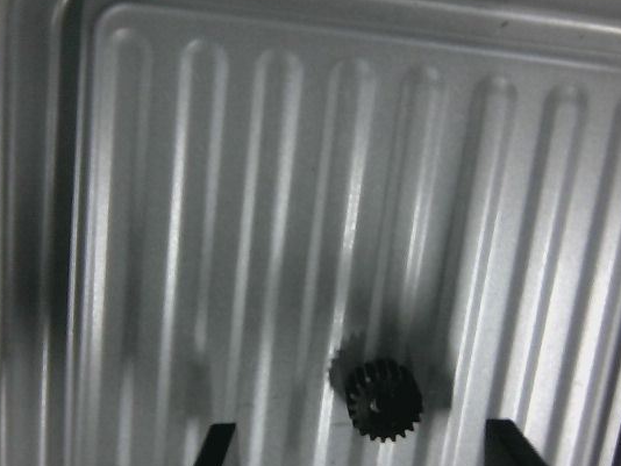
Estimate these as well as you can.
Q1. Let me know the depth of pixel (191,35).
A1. Depth: 5.8 inches.

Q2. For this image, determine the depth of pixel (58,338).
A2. Approximately 6.3 inches.

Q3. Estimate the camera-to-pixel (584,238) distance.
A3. Pixel (584,238) sits about 6.2 inches away.

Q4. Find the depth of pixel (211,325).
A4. That's 6.3 inches.

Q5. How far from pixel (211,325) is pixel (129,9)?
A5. It comes to 3.6 inches.

